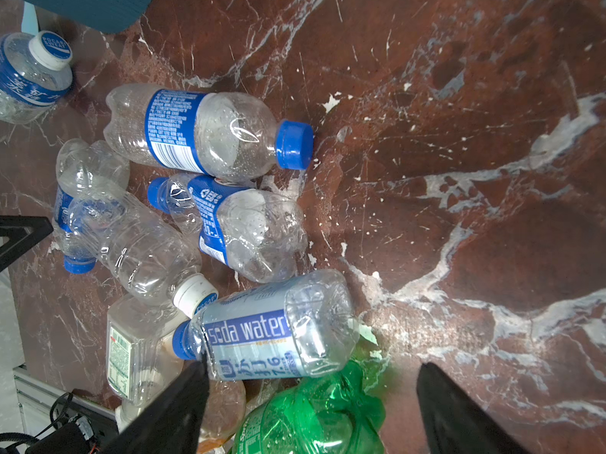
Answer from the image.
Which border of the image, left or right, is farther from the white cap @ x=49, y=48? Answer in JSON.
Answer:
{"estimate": "right"}
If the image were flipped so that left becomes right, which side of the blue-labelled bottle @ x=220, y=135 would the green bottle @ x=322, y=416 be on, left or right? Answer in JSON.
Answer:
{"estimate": "left"}
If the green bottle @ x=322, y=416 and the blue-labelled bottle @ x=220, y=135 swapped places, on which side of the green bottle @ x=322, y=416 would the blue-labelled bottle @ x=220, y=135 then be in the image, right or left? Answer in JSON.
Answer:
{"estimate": "right"}
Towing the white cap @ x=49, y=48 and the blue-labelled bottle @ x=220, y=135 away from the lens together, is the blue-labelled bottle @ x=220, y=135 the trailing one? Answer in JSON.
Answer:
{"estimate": "yes"}
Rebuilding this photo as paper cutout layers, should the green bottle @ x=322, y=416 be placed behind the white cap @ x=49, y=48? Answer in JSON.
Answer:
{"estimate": "no"}
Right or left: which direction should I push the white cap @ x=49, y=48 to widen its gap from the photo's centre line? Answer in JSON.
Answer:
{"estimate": "left"}
